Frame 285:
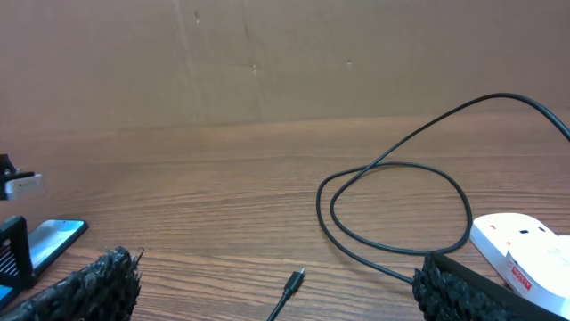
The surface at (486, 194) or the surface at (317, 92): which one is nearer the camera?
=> That would be the surface at (486, 194).
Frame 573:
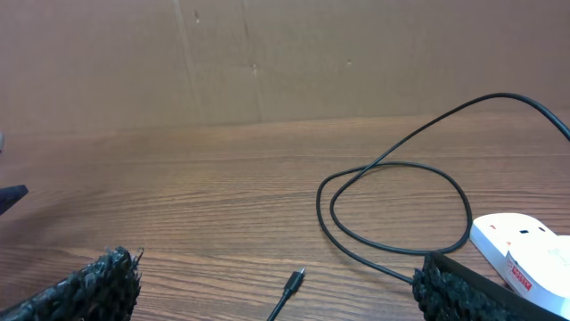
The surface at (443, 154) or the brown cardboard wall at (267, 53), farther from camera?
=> The brown cardboard wall at (267, 53) lies farther out.
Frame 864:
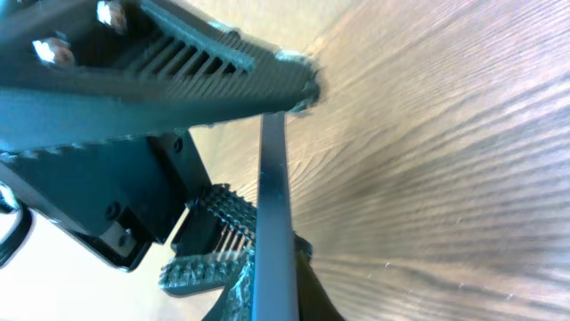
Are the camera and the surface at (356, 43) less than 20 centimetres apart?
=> no
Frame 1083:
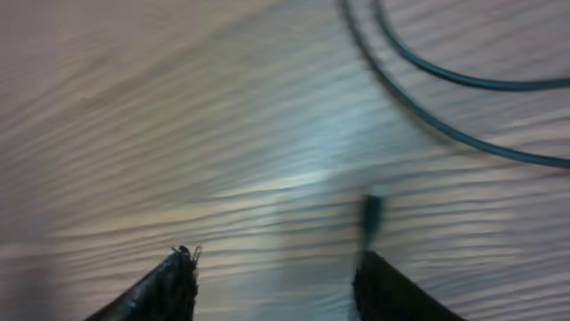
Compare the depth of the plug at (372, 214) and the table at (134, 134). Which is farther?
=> It would be the table.
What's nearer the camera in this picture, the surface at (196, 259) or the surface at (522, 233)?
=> It looks like the surface at (522, 233) is nearer.
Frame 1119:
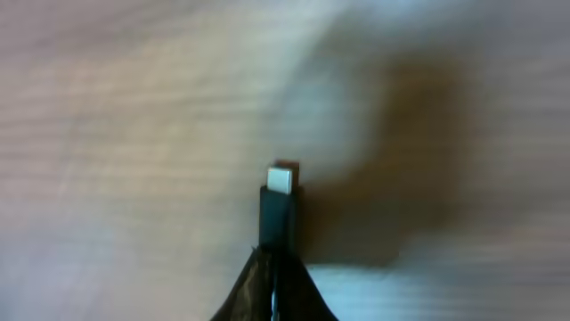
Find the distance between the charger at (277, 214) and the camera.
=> I'd estimate 8.9 centimetres.
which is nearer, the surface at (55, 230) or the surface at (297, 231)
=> I'd say the surface at (297, 231).
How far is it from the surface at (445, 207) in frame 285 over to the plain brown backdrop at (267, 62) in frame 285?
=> Looks like 41.9 centimetres.
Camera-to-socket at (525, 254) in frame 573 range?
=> Looks like 23.6 centimetres.
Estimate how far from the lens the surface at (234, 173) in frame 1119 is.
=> Roughly 9.8 centimetres from the viewpoint.
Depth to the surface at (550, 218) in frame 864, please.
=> Somewhere near 14.6 centimetres.
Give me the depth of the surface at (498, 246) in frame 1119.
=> Estimated at 8.4 centimetres.
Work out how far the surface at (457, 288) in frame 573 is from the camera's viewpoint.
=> 7.6 centimetres or so.
